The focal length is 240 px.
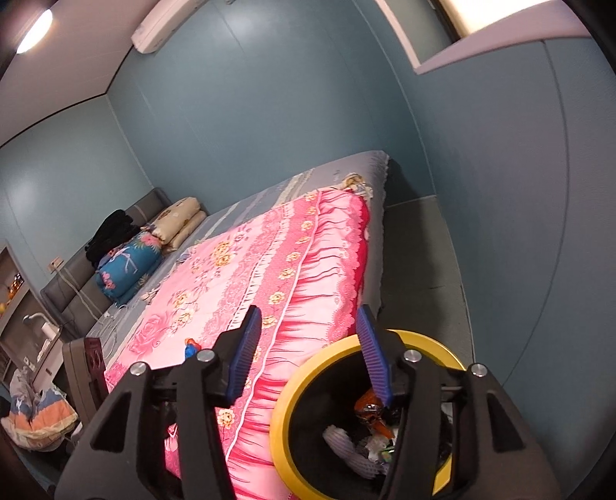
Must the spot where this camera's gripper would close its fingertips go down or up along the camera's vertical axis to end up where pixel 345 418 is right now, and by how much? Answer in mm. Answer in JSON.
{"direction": "down", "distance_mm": 266}

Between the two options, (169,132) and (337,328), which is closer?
(337,328)

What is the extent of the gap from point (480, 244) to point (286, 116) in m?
1.520

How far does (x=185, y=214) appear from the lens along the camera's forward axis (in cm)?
199.1

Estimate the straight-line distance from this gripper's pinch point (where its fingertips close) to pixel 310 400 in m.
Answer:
0.270

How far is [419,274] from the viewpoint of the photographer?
1063mm

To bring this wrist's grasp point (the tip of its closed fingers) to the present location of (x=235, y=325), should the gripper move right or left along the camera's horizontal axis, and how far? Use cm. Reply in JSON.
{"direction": "left", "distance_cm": 20.8}

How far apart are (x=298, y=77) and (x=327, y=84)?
207mm

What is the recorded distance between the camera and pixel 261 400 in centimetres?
37.6

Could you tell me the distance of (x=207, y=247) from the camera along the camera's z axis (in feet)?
4.176

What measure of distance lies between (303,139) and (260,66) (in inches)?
26.09

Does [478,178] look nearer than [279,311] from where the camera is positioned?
Yes

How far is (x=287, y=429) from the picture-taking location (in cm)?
26.3

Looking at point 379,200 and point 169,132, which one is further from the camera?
point 169,132

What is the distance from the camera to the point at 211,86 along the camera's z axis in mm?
1452

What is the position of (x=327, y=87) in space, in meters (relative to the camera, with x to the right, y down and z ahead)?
(0.117, -1.070, 1.295)

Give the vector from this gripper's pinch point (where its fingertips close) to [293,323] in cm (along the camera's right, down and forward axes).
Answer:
(-3.8, 13.2, 39.2)

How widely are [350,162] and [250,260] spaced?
910 millimetres

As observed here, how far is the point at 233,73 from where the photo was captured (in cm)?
135.4

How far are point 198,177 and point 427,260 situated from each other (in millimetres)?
2088

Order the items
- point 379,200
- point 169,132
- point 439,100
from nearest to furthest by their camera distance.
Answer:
1. point 439,100
2. point 379,200
3. point 169,132

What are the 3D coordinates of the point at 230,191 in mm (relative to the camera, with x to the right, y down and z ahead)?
(-742, -546, 2075)

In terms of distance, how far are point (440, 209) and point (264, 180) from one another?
4.534 feet

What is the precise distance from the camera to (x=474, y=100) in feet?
0.745

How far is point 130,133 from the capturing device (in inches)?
75.25

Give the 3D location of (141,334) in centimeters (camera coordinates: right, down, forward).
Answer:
(-77.4, 38.8, 83.8)

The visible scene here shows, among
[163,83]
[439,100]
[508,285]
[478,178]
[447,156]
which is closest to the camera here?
[508,285]
